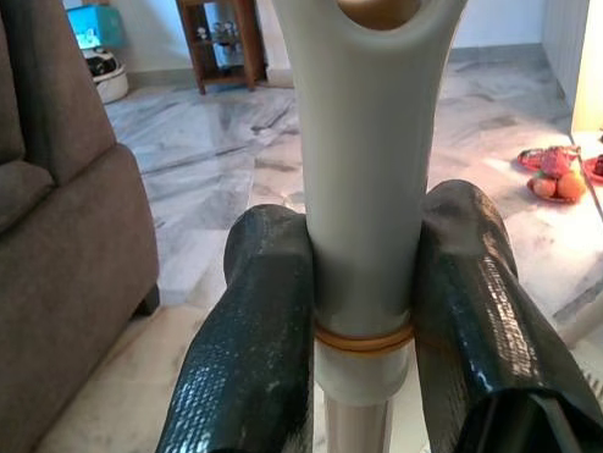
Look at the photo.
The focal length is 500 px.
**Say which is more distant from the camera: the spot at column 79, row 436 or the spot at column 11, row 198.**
The spot at column 79, row 436

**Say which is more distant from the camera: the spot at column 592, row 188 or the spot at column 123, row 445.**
The spot at column 592, row 188

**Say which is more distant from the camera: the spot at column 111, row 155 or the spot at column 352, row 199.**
The spot at column 111, row 155

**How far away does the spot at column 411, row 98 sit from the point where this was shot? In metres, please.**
0.066 metres

